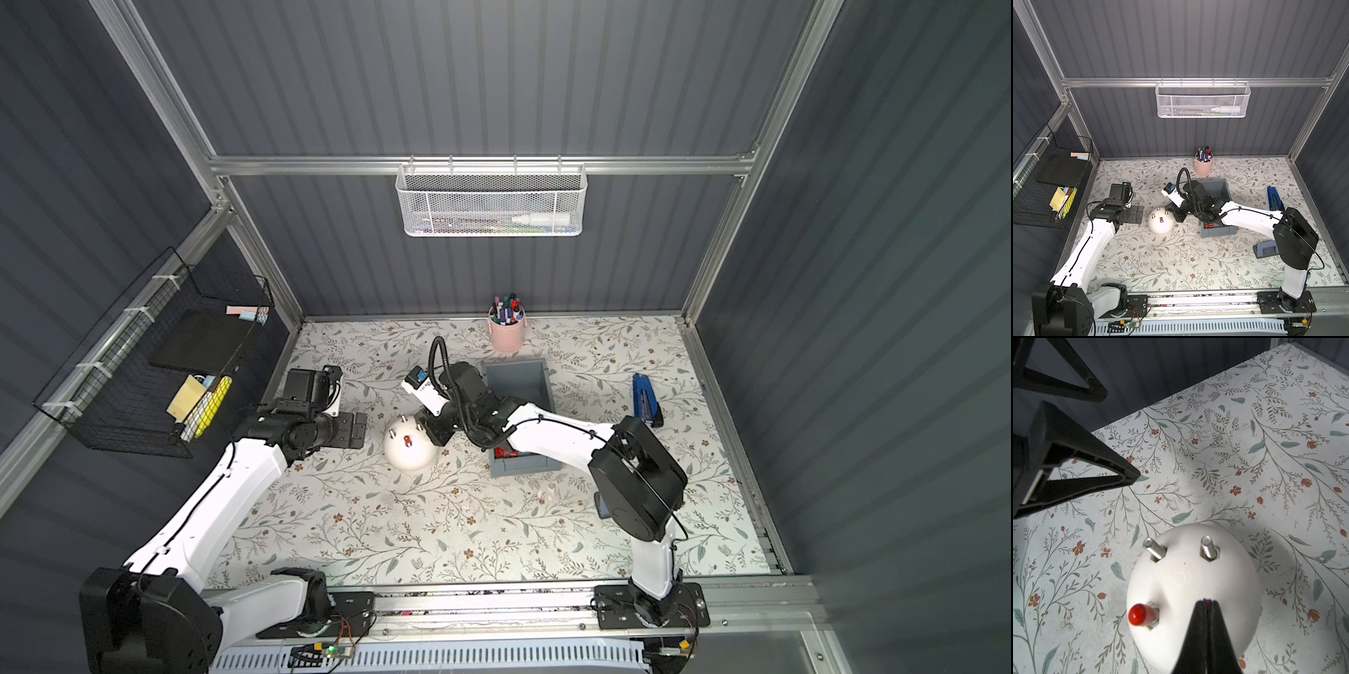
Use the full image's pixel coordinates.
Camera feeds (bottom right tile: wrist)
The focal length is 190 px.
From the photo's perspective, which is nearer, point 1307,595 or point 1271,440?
point 1307,595

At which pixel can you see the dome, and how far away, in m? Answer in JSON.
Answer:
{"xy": [1189, 581], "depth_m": 0.131}

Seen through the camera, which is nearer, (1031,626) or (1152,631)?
(1152,631)

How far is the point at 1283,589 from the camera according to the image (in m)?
0.210

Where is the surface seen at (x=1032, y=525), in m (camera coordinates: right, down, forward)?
(-0.239, 0.029, 0.355)

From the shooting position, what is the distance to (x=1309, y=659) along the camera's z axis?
0.581 feet

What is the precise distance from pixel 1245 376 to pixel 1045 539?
0.488m

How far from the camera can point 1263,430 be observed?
1.076ft

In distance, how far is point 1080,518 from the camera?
338 millimetres

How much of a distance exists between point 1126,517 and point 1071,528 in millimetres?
90

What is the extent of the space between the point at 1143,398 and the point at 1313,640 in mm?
509

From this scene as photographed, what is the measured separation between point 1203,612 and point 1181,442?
0.321 m

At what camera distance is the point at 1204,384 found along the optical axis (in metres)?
0.434

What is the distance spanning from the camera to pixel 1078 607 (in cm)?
26.9

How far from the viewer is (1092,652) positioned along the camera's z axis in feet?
0.784

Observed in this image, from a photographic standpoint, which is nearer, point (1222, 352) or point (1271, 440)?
point (1271, 440)

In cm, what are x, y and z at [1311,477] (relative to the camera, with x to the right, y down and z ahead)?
(19.9, -4.0, 26.3)

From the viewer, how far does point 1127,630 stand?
0.240 meters
